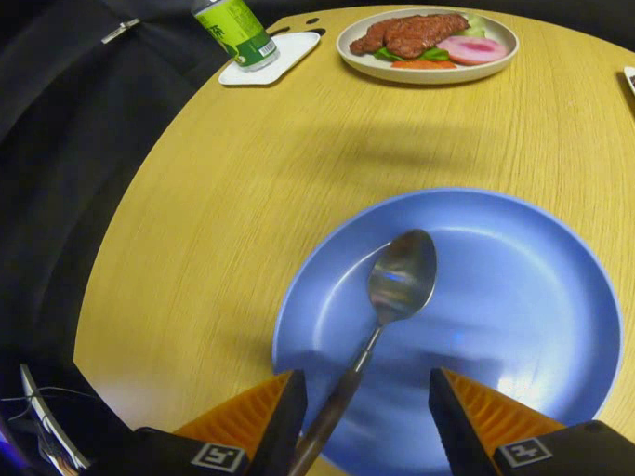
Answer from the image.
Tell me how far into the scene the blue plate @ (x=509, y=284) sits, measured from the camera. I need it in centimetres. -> 14.9 cm
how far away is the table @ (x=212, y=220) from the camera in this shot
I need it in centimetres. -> 26.6 cm
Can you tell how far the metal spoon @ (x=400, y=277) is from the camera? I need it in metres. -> 0.168 m
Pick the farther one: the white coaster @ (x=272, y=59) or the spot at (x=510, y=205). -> The white coaster @ (x=272, y=59)
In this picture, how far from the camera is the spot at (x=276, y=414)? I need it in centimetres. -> 9.9 cm
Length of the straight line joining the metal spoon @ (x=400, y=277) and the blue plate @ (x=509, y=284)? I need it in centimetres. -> 6.6 cm
